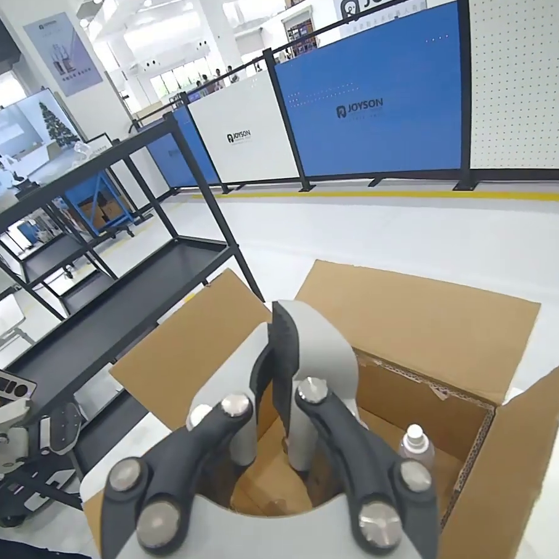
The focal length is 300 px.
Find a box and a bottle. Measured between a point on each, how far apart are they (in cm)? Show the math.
Box: pixel (439, 352), depth ≈ 32.5 cm
Bottle: pixel (414, 447), depth ≈ 30.6 cm
Difference across the image ≈ 10.1 cm
Depth difference = 32.5 - 30.6 = 1.9 cm
Total distance = √(difference across the image² + depth difference²) = √(10.1² + 1.9²) = 10.3 cm
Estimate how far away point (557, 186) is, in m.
1.677
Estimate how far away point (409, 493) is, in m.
0.063
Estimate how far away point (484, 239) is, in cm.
160.1
